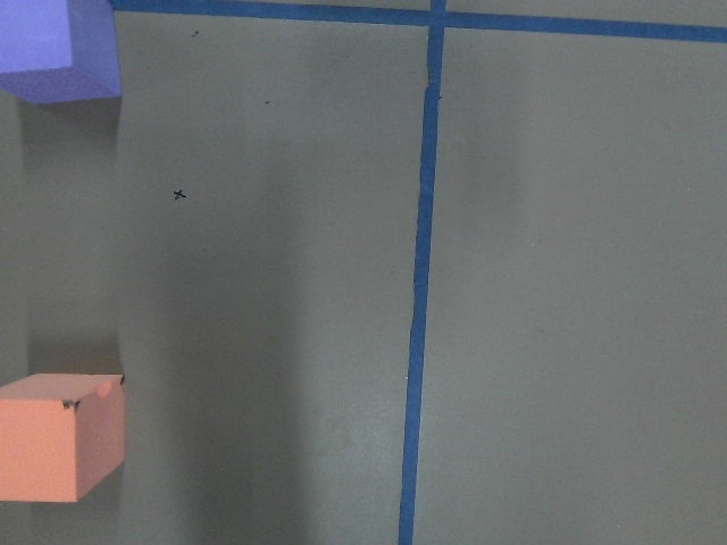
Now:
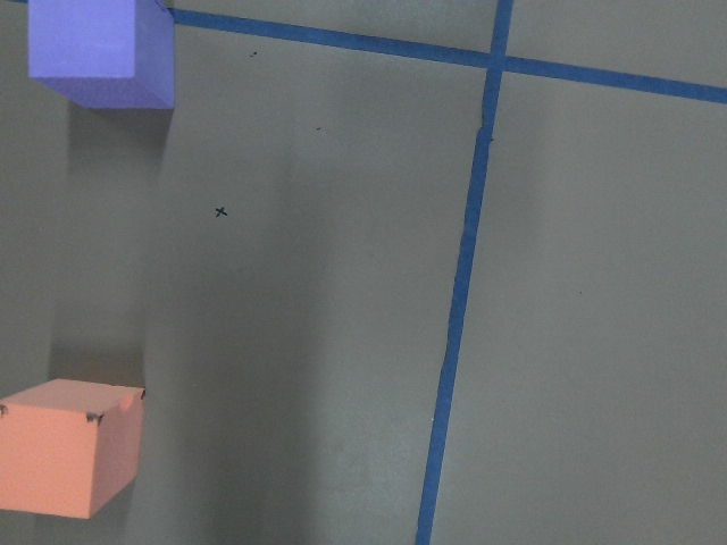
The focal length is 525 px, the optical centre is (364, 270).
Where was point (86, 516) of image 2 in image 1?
[74, 499]
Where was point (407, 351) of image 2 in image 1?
[376, 314]
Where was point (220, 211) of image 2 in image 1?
[179, 194]
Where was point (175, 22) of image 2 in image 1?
[113, 9]
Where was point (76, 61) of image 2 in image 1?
[14, 56]
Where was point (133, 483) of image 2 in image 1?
[122, 467]
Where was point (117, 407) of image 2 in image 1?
[95, 393]
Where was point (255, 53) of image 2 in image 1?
[196, 33]
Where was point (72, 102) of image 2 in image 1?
[20, 100]
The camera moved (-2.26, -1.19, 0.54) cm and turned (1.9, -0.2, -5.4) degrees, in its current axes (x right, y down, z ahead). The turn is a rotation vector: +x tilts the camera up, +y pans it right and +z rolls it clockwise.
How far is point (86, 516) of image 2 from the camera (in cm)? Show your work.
Same point in image 1: (74, 499)
Lens distortion: small
With the camera's turn undone = (74, 499) rotated by (-1.9, 0.2, 5.4) degrees = (51, 491)
Disparity in x = 51 − 86 = -35 px
Pixels from centre = 51 − 364 = -313 px
Depth = (focal length × move right − pixels from centre × move ahead) / disparity = (525 × (-2.26) − (-313) × 0.54) / (-35) = (-1186.5 − (-169.02)) / (-35) = -1017.48 / (-35) = 29.1 cm
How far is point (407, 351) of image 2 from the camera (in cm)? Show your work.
Same point in image 1: (376, 314)
Lens distortion: small
With the camera's turn undone = (376, 314) rotated by (-1.9, 0.2, 5.4) degrees = (373, 333)
Disparity in x = 373 − 407 = -34 px
Pixels from centre = 373 − 364 = 9 px
Depth = (focal length × move right − pixels from centre × move ahead) / disparity = (525 × (-2.26) − 9 × 0.54) / (-34) = (-1186.5 − 4.86) / (-34) = -1191.36 / (-34) = 35.0 cm
